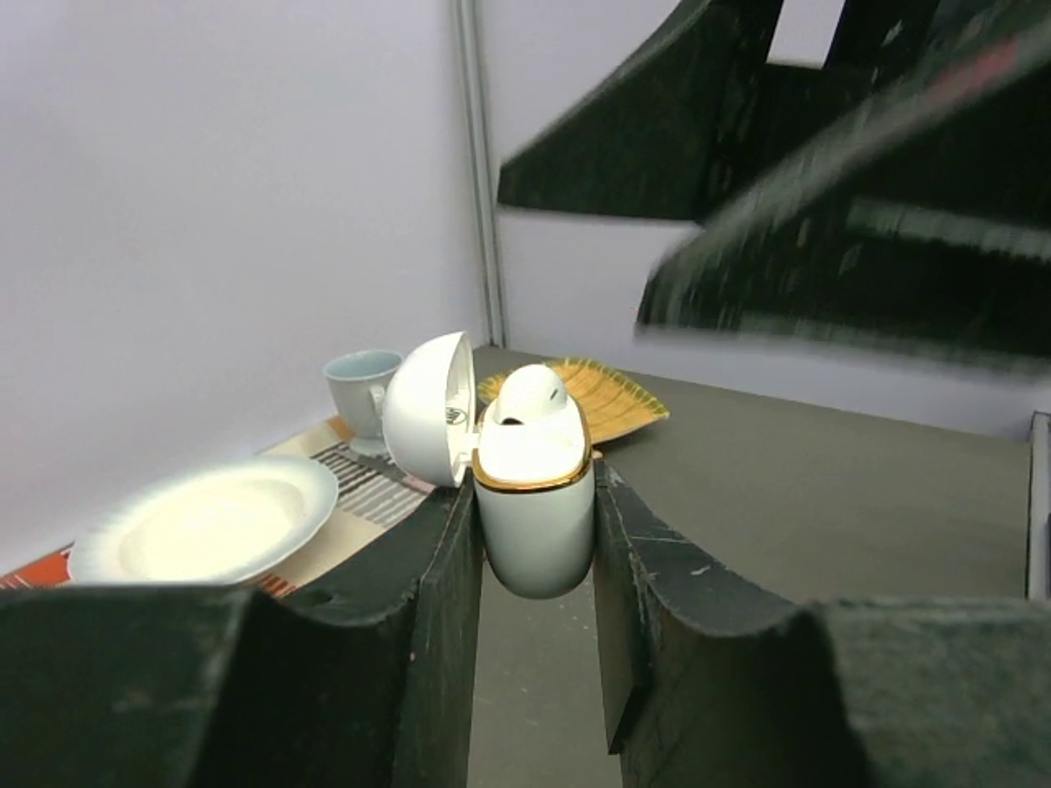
line length the white charging case at (527, 452) to the earbud at (534, 394) (cm):
1.9
the earbud observed depth (cm):
13.6
the earbud width (cm):
1.6
